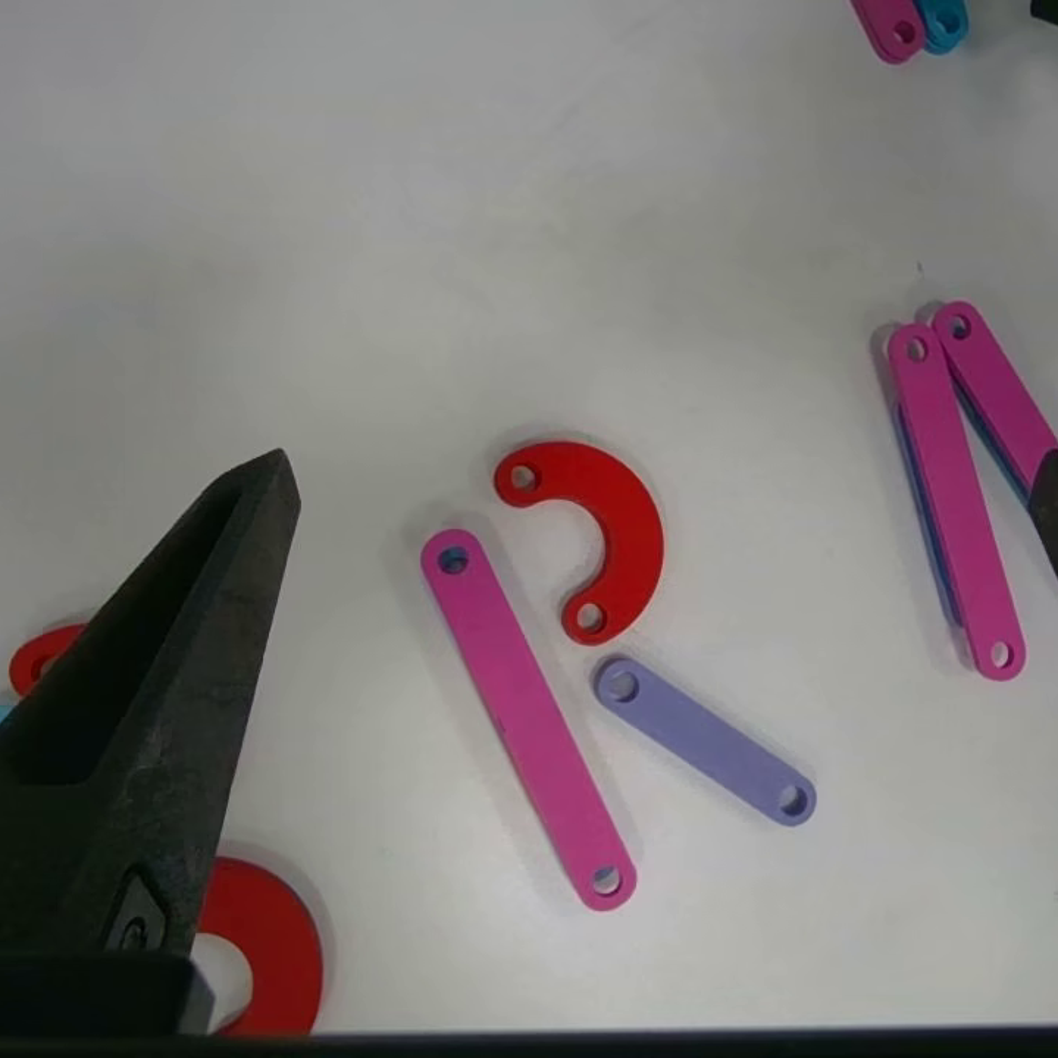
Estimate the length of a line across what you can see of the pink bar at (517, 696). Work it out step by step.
Actual span ≈ 13.1 cm
Edges: (439, 532), (617, 907)
Apparent span = √((617 - 439)² + (907 - 532)²) = 415 px
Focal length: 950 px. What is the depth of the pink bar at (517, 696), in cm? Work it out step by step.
Distance from the camera = focal length × actual span / apparent span = 950 × 13.1 / 415 = 30.0 cm
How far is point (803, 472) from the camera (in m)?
0.34
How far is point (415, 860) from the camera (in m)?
0.30
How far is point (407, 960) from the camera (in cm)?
29.4
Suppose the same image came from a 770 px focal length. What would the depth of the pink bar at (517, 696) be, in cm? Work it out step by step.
Distance from the camera = focal length × actual span / apparent span = 770 × 13.1 / 415 = 24.3 cm
